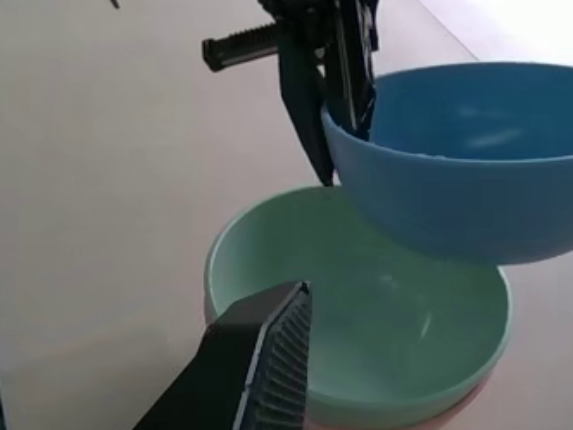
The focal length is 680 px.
<question>Would you say pixel <235, 328> lies more than 1 in from where the camera is? (yes/no)</question>
<answer>Yes.</answer>
<question>Camera-wise, pixel <73, 204> or pixel <535, 228>, which is closer?</question>
<answer>Pixel <535, 228>.</answer>
<question>Please compute the straight-line distance between pixel <73, 204> and pixel <235, 328>.</question>
<answer>13.5 in.</answer>
<question>Is the gap between the camera and pixel <280, 342> smaller than 2 in? (yes/no)</question>
<answer>No.</answer>
<question>Camera-to-pixel <161, 135> range?</question>
<answer>17.8 in.</answer>
<question>Let me check the distance from pixel <161, 135> to pixel <535, 228>.</question>
<answer>11.5 in.</answer>
<question>Checking: how far is pixel <47, 411> from my camera right now?</question>
<answer>12.2 in.</answer>
